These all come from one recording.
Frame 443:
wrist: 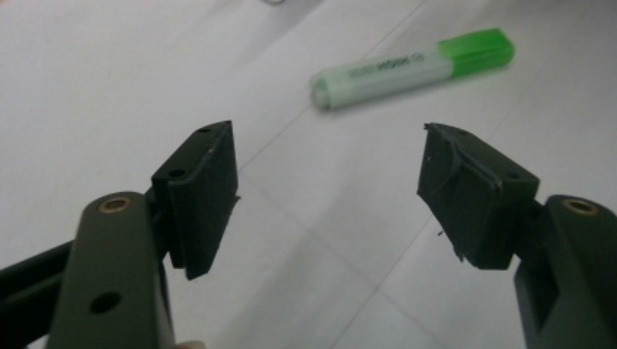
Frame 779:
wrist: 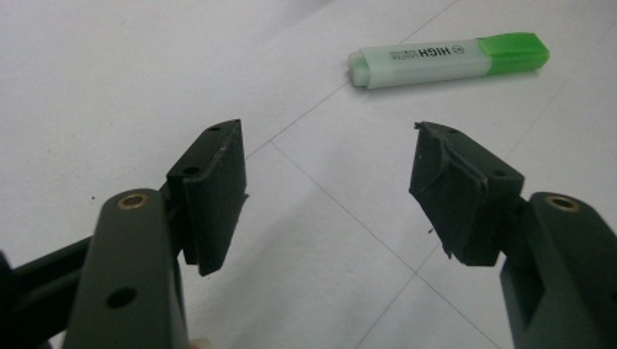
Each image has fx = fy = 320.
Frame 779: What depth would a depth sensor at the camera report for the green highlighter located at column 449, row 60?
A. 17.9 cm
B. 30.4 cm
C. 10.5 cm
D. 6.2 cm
A
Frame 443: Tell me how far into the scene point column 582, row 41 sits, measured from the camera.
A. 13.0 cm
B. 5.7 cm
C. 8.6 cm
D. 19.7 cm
D
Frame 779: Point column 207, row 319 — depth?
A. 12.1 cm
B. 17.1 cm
A
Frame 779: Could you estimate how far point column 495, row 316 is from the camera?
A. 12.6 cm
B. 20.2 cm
A
